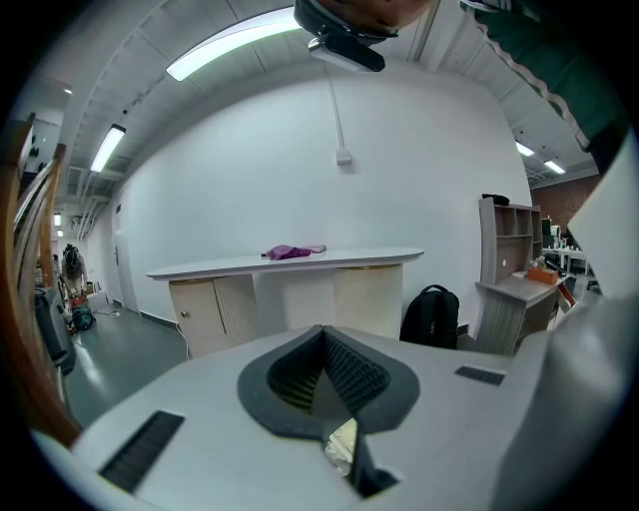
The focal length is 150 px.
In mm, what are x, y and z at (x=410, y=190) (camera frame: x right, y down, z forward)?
(558, -392, 802)

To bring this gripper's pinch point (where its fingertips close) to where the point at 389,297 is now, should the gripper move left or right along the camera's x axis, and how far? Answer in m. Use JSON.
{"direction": "right", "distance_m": 0.236}

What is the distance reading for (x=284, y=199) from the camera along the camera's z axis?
90.1cm

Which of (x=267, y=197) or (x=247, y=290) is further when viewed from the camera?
(x=267, y=197)

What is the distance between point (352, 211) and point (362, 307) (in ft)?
1.877

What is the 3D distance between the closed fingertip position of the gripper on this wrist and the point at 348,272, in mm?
388

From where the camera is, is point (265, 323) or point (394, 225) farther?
point (265, 323)

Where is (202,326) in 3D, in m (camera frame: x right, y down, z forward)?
(-0.451, 0.281, 0.457)

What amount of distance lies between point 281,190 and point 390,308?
88.3 cm

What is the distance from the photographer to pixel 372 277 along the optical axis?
18.42 inches

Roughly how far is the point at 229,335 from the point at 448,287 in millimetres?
1271

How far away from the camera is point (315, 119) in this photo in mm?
831

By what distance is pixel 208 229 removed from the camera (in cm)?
99.4

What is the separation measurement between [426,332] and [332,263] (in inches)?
27.67

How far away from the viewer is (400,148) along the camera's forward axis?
0.784m

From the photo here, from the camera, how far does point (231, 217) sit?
958mm

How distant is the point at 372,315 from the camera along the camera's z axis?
491 millimetres

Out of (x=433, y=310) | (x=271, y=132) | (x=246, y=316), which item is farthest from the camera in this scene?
(x=271, y=132)

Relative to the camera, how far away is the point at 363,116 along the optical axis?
790 millimetres

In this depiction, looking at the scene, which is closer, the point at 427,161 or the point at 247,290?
the point at 247,290

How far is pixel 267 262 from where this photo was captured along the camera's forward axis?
468mm

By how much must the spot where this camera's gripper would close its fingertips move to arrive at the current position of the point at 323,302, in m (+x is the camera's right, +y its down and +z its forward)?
(0.018, 0.256, 0.808)

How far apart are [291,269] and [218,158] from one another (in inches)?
46.97

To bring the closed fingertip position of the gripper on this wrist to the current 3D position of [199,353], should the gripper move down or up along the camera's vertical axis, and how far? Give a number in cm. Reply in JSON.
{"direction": "down", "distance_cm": 36.1}

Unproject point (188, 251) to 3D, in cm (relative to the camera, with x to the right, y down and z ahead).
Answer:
(-111.4, -2.4, 103.8)

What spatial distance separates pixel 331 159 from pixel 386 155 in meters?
0.349

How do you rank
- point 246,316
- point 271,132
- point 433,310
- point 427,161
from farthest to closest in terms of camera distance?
point 271,132, point 427,161, point 433,310, point 246,316
